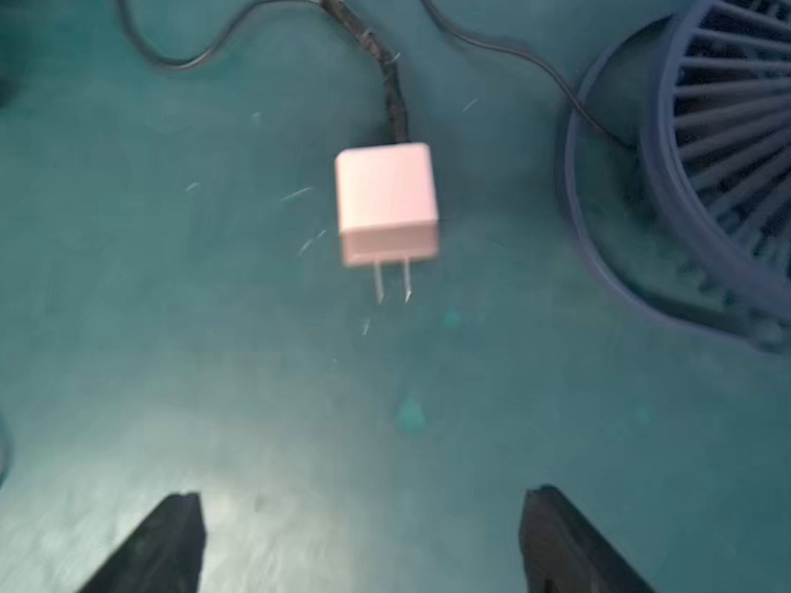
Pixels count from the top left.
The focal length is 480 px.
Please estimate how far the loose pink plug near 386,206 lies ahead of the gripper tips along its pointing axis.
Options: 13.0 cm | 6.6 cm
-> 13.0 cm
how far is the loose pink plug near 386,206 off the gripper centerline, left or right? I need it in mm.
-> 10 mm right
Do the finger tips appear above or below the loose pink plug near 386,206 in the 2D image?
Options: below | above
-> below
